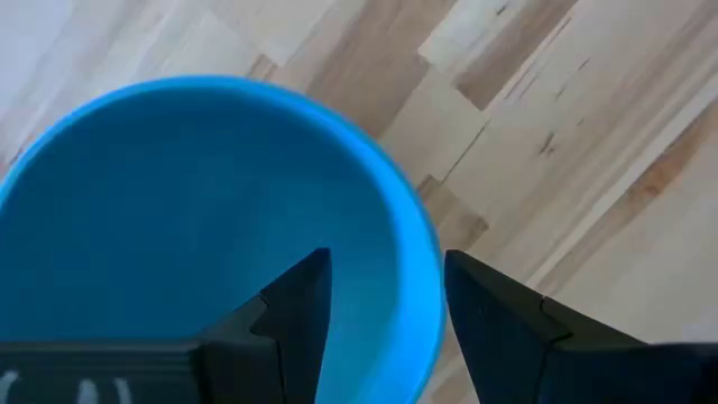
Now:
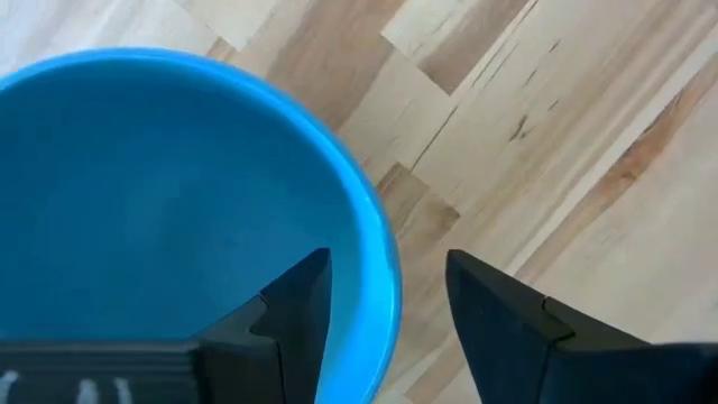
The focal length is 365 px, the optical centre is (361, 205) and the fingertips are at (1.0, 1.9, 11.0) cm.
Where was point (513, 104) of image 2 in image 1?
[542, 120]
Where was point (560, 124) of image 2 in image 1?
[587, 139]
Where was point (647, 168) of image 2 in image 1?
[670, 183]
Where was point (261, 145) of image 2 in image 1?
[304, 157]
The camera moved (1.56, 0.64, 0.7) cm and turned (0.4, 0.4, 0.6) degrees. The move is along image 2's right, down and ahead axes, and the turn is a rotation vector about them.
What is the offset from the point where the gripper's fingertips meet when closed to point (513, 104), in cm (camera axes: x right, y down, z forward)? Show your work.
Match in image 1: (542, 120)
Lens distortion: small
Corrected for the turn = (542, 120) rotated by (-0.4, -0.4, -0.6) degrees = (538, 121)
Shift in x = 538 - 513 = 25 px
Pixels from centre = 538 - 361 = 177 px
Depth = (focal length * move right - pixels from centre * move ahead) / shift = (365 * 1.56 - 177 * 0.7) / 25 = (569.4 - 123.9) / 25 = 445.5 / 25 = 17.8 cm
Right of the camera = (x - centre x) * depth / focal length = (513 - 361) * 17.8 / 365 = 7.4 cm
Down from the camera = (y - centre y) * depth / focal length = (104 - 205) * 17.8 / 365 = -4.9 cm
From the fingertips = (right, down, depth) - fingertips = (7.4, -4.9, 17.8) - (1.0, 1.9, 11.0) = (6.4, -6.8, 6.8) cm
Between the fingers? no
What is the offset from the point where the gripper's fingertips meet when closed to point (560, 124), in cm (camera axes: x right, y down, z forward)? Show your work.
Match in image 1: (587, 139)
Lens distortion: small
Corrected for the turn = (587, 139) rotated by (-0.4, -0.4, -0.6) degrees = (583, 140)
Shift in x = 583 - 560 = 23 px
Pixels from centre = 583 - 361 = 222 px
Depth = (focal length * move right - pixels from centre * move ahead) / shift = (365 * 1.56 - 222 * 0.7) / 23 = (569.4 - 155.4) / 23 = 414 / 23 = 18.0 cm
Right of the camera = (x - centre x) * depth / focal length = (560 - 361) * 18.0 / 365 = 9.8 cm
Down from the camera = (y - centre y) * depth / focal length = (124 - 205) * 18.0 / 365 = -4.0 cm
From the fingertips = (right, down, depth) - fingertips = (9.8, -4.0, 18.0) - (1.0, 1.9, 11.0) = (8.8, -5.9, 7.0) cm
Between the fingers? no
